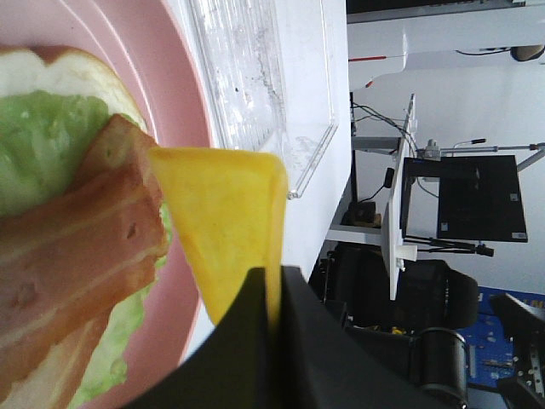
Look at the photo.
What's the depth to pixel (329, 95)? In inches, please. 14.9 inches
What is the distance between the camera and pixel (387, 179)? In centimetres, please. 187.1 centimetres
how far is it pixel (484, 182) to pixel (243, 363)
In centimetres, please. 228.3 centimetres
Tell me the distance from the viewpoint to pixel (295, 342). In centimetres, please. 8.1 centimetres
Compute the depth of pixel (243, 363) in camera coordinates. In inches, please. 2.8 inches
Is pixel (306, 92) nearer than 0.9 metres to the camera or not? yes
